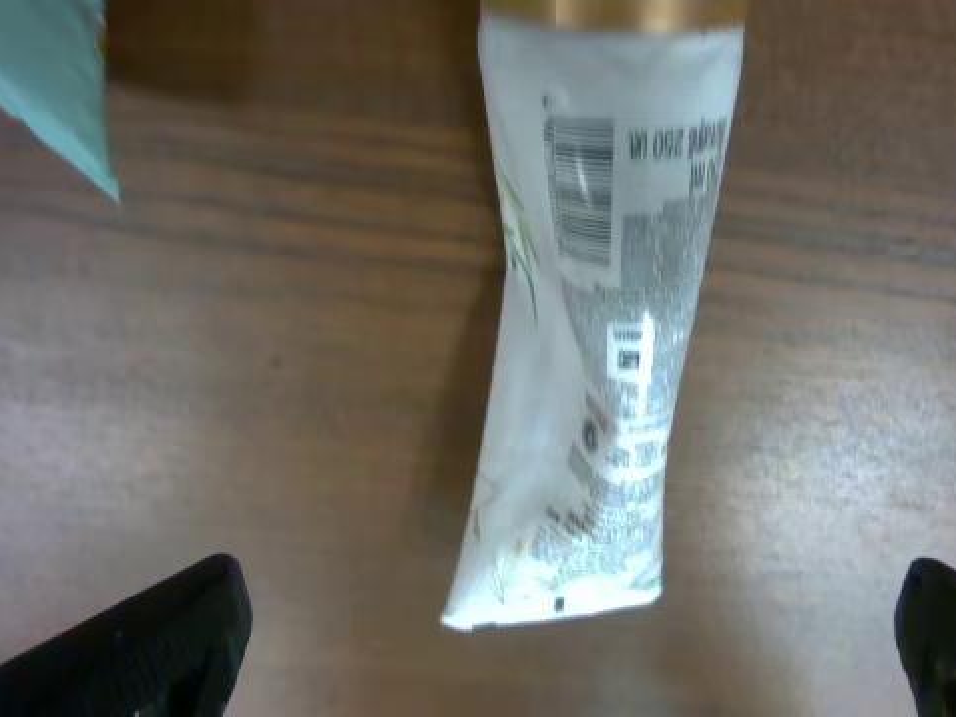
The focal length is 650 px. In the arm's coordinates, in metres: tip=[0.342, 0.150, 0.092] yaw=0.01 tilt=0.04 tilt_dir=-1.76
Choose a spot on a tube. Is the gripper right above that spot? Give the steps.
Tube: at (608, 70)
Going straight down, the gripper lands at: (570, 321)
Error right in the picture ≈ 0.006 m
Error up in the picture ≈ 0.068 m
Picture right, in the arm's axes = (cos(yaw), sin(yaw)) = (cos(0.01), sin(0.01)) = (1.000, 0.010)
Picture up, in the arm's axes = (-sin(yaw), cos(yaw)) = (-0.010, 1.000)
Move = error right * picture right + error up * picture up = 0.006 * (1.000, 0.010) + 0.068 * (-0.010, 1.000) = (0.005, 0.068) m
Target = tip + move = (0.342, 0.150) + (0.005, 0.068) = (0.347, 0.218) m
Length of the move = sqrt(0.005^2 + 0.068^2) = 0.068 m
Lined up (within 0.02 m)? 0.068 >= 0.02, so no
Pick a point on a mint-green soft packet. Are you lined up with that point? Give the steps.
Mint-green soft packet: at (16, 46)
Going straight down, the gripper lands at: (570, 321)
Error right in the picture ≈ -0.106 m
Error up in the picture ≈ 0.071 m
Picture right, in the arm's axes = (cos(yaw), sin(yaw)) = (cos(0.01), sin(0.01)) = (1.000, 0.010)
Picture up, in the arm's axes = (-sin(yaw), cos(yaw)) = (-0.010, 1.000)
Move = error right * picture right + error up * picture up = -0.106 * (1.000, 0.010) + 0.071 * (-0.010, 1.000) = (-0.107, 0.070) m
Target = tip + move = (0.342, 0.150) + (-0.107, 0.070) = (0.235, 0.220) m
Length of the move = sqrt((-0.107)^2 + 0.070^2) = 0.128 m
Lined up (within 0.02 m)? 0.128 >= 0.02, so no
